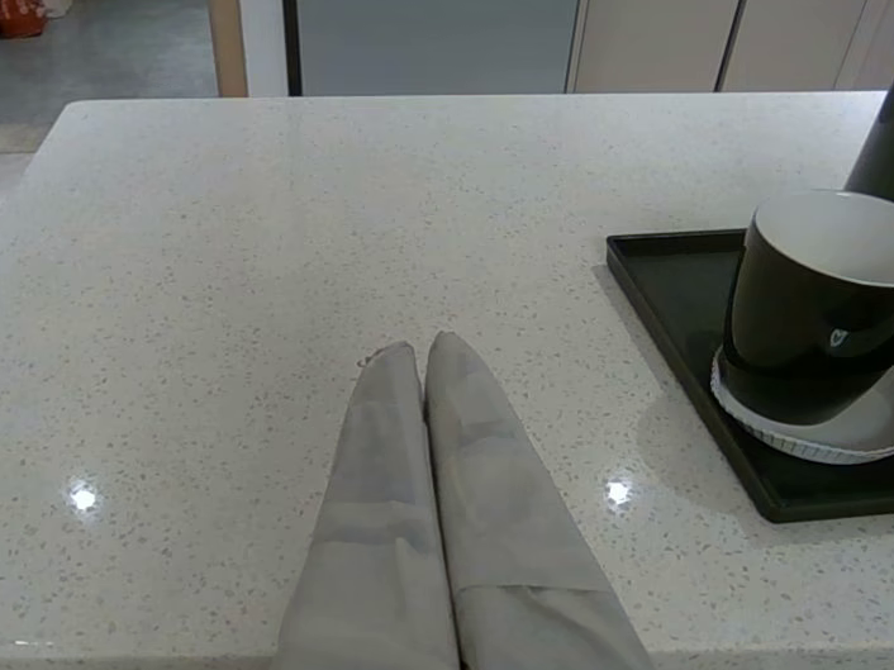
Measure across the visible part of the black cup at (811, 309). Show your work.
Actual size ≈ 12.0 cm
Opposite edges: (748, 407), (882, 200)
Size in pixels = √((882 − 748)² + (407 − 200)²) = 247 px
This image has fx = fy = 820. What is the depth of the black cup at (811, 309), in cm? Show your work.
Distance = focal length × actual size / size in pixels = 820 × 12.0 / 247 = 39.8 cm
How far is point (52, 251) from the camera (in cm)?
57.2
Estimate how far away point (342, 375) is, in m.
0.471
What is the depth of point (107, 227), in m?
0.597
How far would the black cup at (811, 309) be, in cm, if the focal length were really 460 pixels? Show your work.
Distance = focal length × actual size / size in pixels = 460 × 12.0 / 247 = 22.3 cm
